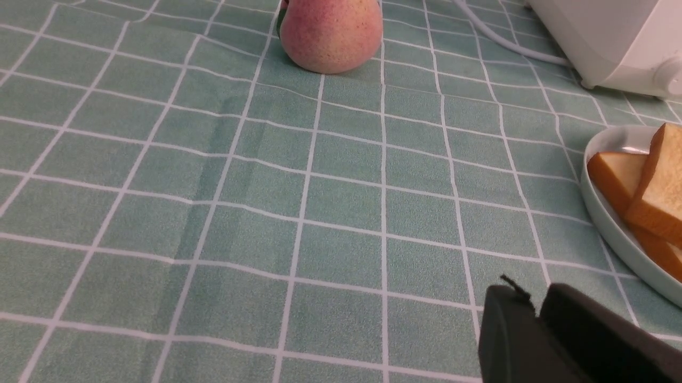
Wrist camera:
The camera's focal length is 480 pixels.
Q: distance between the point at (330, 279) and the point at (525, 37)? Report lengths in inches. 15.5
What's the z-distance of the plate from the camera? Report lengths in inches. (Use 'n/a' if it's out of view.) 14.4
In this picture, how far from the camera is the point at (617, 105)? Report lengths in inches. 18.1
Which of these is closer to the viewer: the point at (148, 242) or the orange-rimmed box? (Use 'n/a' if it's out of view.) n/a
